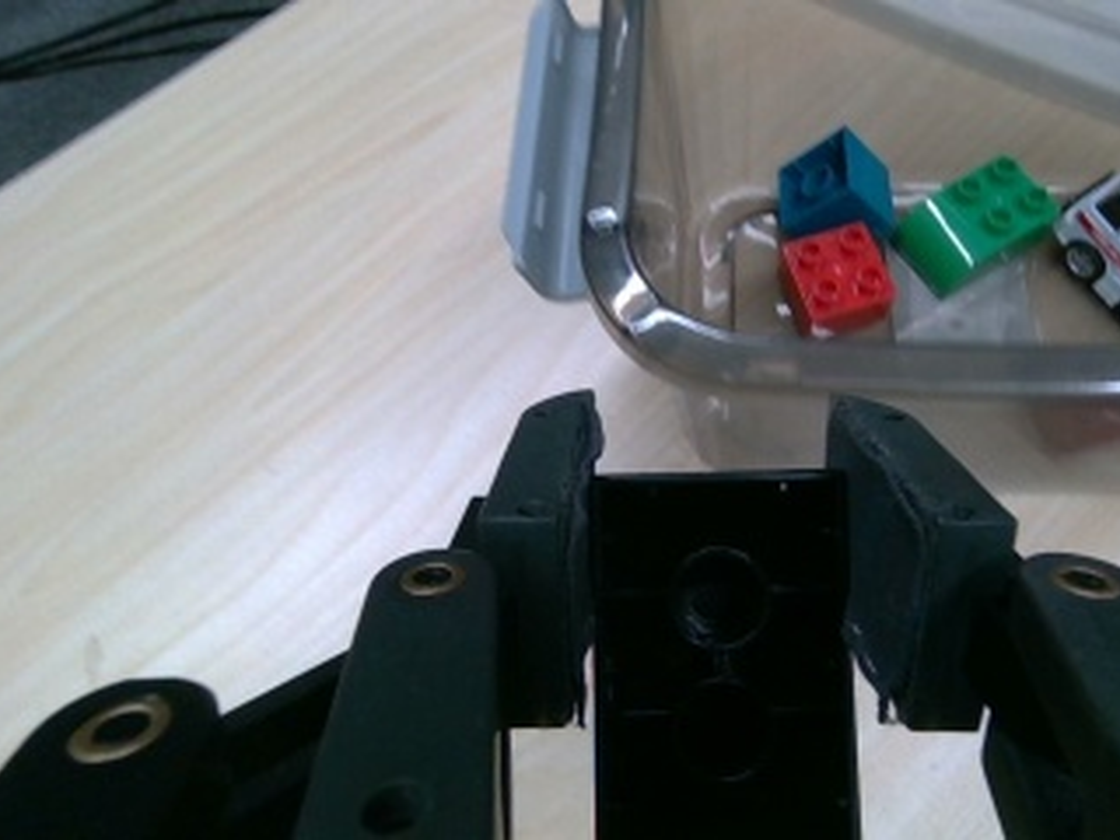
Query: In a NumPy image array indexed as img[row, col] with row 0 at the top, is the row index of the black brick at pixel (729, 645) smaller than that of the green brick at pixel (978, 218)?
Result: No
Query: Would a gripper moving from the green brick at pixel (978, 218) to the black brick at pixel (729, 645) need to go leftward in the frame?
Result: Yes
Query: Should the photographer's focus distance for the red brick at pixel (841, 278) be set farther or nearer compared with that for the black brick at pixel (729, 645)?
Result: Farther
